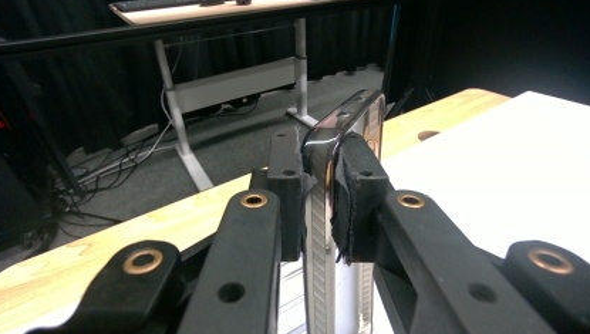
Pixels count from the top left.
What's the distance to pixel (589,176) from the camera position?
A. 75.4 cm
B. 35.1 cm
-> B
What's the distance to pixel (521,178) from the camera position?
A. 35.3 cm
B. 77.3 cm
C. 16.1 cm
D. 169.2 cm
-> A
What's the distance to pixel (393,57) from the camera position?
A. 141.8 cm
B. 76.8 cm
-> A
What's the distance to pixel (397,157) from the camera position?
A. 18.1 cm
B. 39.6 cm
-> B
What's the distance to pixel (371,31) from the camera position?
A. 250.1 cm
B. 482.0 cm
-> A
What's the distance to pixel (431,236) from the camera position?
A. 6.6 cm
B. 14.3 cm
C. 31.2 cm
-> A
